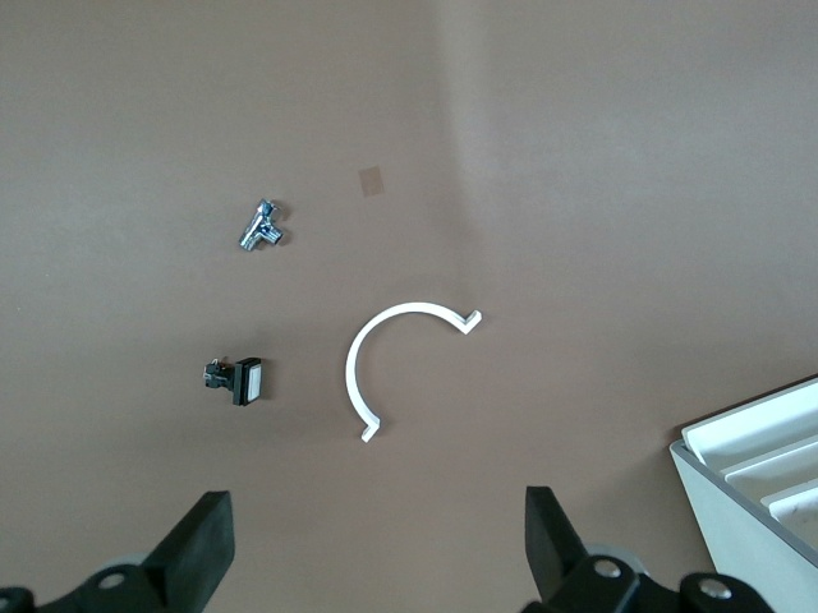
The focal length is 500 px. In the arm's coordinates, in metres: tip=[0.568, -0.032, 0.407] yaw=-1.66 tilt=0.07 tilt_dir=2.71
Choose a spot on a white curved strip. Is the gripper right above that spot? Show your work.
White curved strip: at (410, 307)
Spot straight below the gripper: (412, 311)
Offset right in the picture ≈ -0.001 m
Offset up in the picture ≈ 0.005 m
Picture right, in the arm's axes = (cos(yaw), sin(yaw)) = (cos(-1.66), sin(-1.66)) = (-0.089, -0.996)
Picture up, in the arm's axes = (-sin(yaw), cos(yaw)) = (0.996, -0.089)
Move = offset right × picture right + offset up × picture up = -0.001 × (-0.089, -0.996) + 0.005 × (0.996, -0.089) = (0.005, 0.001) m
Goal = tip + move = (0.568, -0.032) + (0.005, 0.001) = (0.573, -0.031) m
Length of the move = √(0.005² + 0.001²) = 0.005 m
Lined up (within 0.02 m)? 0.005 < 0.02, so yes
